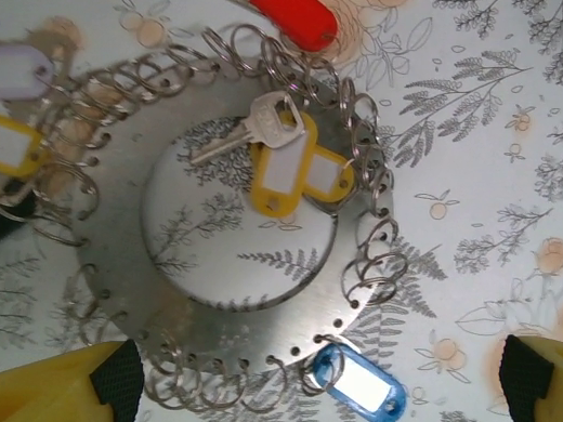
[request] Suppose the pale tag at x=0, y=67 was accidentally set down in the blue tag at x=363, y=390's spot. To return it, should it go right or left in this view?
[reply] left
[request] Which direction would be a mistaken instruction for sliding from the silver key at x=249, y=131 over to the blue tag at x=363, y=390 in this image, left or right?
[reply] left
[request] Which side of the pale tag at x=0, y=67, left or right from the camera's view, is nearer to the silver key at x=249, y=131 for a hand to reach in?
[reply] right
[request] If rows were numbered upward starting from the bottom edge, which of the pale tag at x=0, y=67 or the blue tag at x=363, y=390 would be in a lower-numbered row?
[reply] the blue tag
